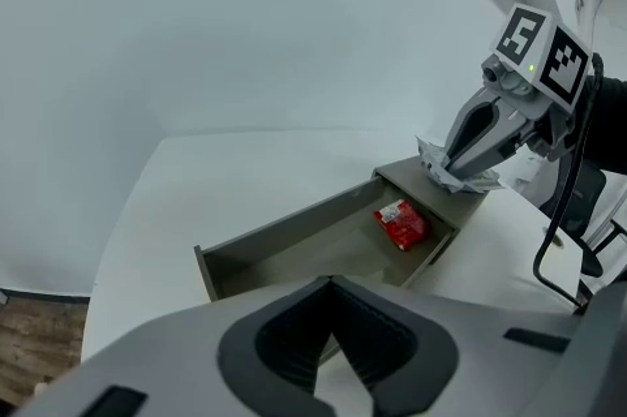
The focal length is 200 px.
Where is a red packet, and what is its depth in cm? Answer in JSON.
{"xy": [404, 224], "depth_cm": 22.7}
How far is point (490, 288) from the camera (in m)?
0.187
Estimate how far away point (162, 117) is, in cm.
33.4
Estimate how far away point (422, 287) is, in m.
0.186
